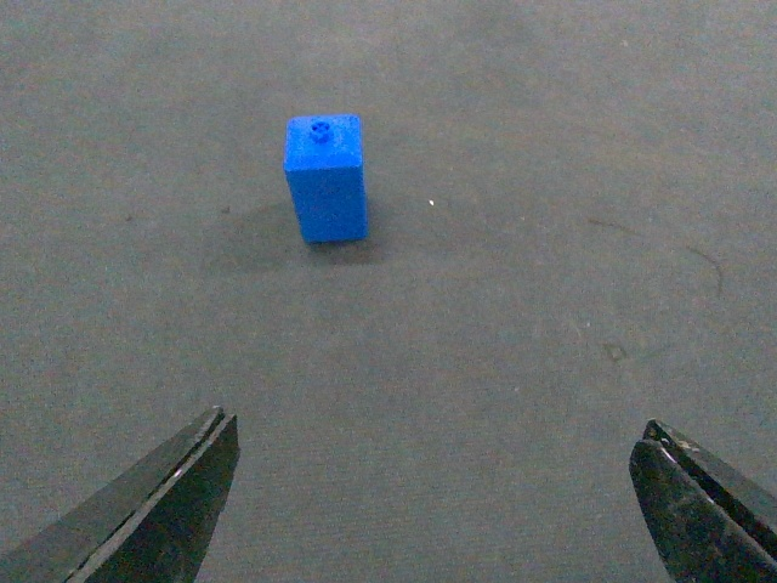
Where does the bright-blue block sit laterally compared with the fingertips? Answer in millimeters. Leave out the unit. Positive means right.
-52
